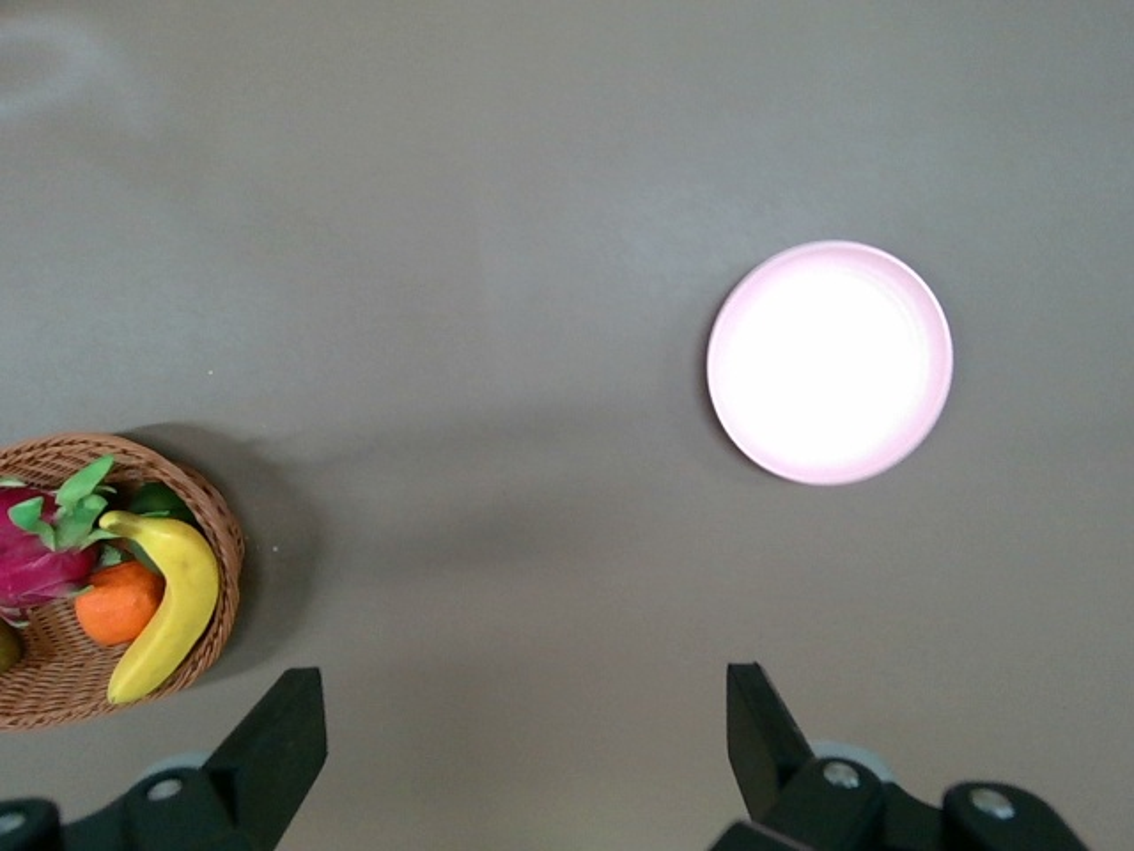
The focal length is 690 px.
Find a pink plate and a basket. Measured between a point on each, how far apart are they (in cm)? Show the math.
Pink plate: pixel (828, 344), depth ≈ 56.8 cm
Basket: pixel (57, 687), depth ≈ 61.5 cm
Offset across the image ≈ 74.3 cm
Depth offset = 61.5 - 56.8 = 4.7 cm
Distance = √(offset across the image² + depth offset²) = √(74.3² + 4.7²) = 74.4 cm
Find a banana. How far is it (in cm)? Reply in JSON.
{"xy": [174, 545], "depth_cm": 51.9}
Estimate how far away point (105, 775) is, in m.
0.685
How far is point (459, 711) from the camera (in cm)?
65.0
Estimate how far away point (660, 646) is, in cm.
62.6
